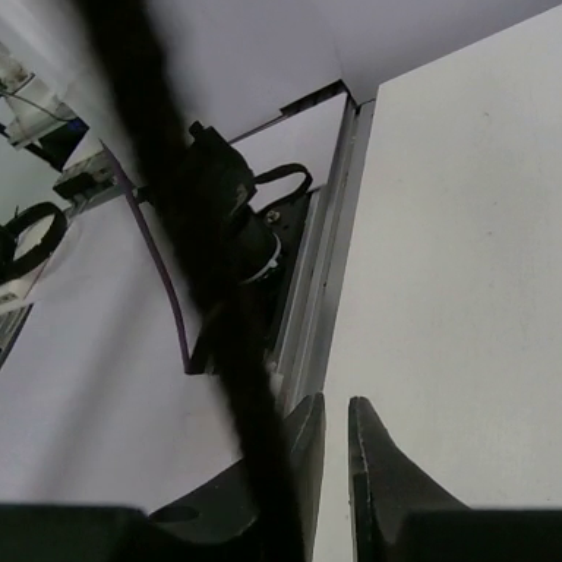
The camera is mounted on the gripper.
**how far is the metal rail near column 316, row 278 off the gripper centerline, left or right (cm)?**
Left 3.7 centimetres

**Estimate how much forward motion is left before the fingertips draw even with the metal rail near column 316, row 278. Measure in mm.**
307 millimetres

